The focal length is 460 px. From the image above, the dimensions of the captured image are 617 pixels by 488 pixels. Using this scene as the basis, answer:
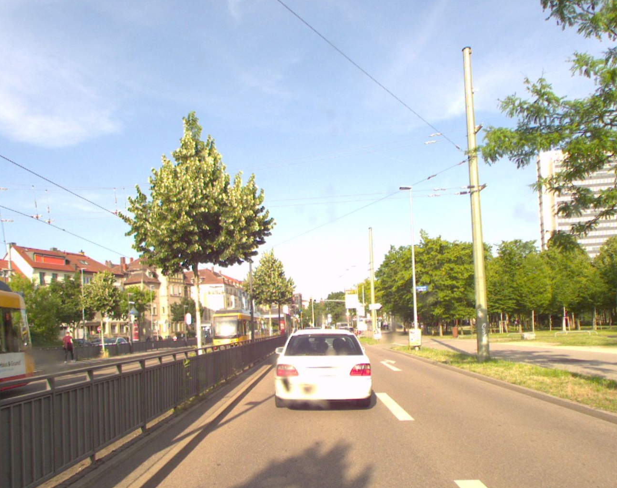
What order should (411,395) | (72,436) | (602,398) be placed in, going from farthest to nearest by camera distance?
(411,395), (602,398), (72,436)

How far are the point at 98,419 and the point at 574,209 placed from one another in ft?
31.0

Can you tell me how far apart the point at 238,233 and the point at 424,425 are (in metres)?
6.36

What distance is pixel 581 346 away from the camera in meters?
20.7

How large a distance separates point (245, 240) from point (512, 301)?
41.9 m

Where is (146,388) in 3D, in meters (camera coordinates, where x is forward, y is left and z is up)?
(5.92, 2.17, -1.90)

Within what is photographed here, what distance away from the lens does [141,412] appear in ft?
18.7

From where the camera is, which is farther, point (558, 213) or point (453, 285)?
point (453, 285)

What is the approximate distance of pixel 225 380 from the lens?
11020mm

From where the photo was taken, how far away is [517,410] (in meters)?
7.74

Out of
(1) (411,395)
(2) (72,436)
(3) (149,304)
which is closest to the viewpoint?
(2) (72,436)

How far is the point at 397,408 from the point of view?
8.10 meters

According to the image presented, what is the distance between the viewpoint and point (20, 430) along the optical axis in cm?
330

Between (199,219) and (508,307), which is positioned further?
(508,307)

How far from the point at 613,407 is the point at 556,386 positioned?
8.26ft

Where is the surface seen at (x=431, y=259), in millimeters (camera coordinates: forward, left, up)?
(44421, -11491, -1539)

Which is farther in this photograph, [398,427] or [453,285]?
[453,285]

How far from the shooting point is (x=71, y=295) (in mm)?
66472

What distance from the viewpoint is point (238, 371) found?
1306cm

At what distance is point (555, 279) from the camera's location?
48.2m

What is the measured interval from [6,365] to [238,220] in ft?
25.0

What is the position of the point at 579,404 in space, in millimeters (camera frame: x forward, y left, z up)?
(7656, -4599, -2677)

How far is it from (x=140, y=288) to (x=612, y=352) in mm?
71530
